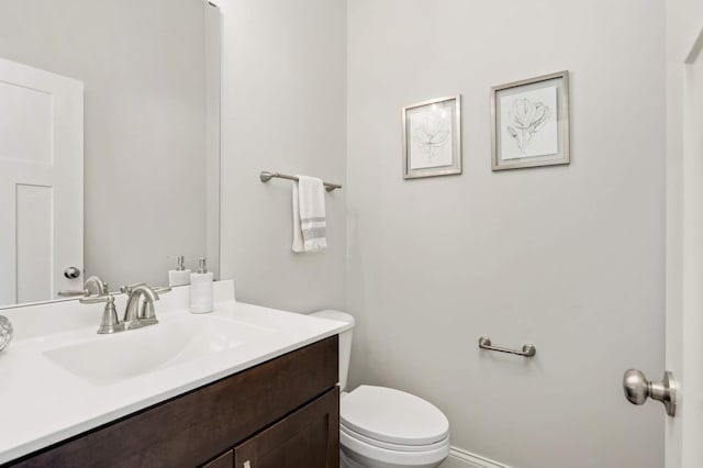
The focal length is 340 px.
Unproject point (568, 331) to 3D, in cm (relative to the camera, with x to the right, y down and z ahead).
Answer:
(86, 38, 134)

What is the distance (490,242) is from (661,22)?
953 mm

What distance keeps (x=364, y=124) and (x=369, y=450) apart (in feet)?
5.04

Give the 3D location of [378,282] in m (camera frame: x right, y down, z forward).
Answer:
(0.15, 0.26, 1.83)

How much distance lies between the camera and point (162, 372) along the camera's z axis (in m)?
0.64

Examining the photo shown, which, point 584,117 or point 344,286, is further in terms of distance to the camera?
point 344,286

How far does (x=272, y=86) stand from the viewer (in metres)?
1.50

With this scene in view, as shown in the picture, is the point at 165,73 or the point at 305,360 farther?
the point at 165,73

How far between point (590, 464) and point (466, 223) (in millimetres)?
1038

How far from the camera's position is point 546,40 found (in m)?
1.37

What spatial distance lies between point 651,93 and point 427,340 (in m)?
1.31

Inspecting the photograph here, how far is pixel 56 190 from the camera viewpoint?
89 cm

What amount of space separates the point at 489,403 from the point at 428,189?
1011 mm

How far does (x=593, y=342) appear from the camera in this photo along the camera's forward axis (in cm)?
129

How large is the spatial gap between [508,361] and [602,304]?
0.43 metres

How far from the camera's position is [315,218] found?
5.23 feet

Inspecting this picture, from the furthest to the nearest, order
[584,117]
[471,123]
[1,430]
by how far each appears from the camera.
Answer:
[471,123] > [584,117] > [1,430]

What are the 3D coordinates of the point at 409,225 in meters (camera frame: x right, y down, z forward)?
(0.29, -0.04, 1.72)

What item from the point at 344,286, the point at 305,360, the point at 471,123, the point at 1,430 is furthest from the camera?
the point at 344,286

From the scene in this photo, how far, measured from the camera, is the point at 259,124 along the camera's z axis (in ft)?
4.70

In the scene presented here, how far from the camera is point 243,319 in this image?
106 cm

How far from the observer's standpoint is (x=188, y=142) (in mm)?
1198
